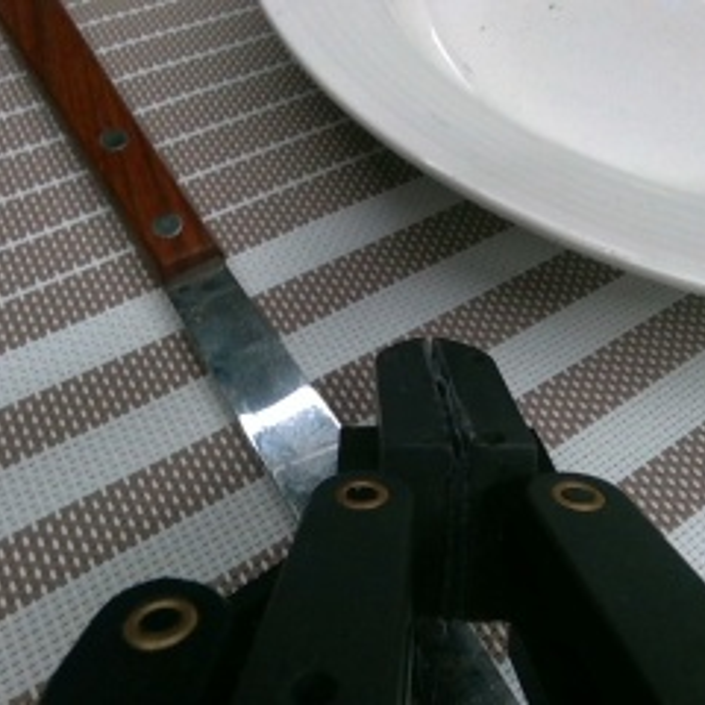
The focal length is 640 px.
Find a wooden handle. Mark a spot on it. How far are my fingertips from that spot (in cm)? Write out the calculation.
Where the fingertips would meet: pixel (427, 395), depth ≈ 11.4 cm
Wooden handle: pixel (160, 207), depth ≈ 12.7 cm
Ahead = object depth - fingertip depth = 12.7 - 11.4 = 1.3 cm
Right of the fingertips ≈ -5.2 cm
Down from the fingertips ≈ -3.7 cm
Distance = sqrt(ahead^2 + right^2 + down^2) = sqrt(1.3^2 + (-5.2)^2 + (-3.7)^2) = 6.5 cm
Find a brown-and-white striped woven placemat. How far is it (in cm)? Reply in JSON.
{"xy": [4, 471], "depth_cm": 10.6}
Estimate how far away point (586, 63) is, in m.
0.16
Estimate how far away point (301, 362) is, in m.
0.12
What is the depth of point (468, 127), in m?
0.11
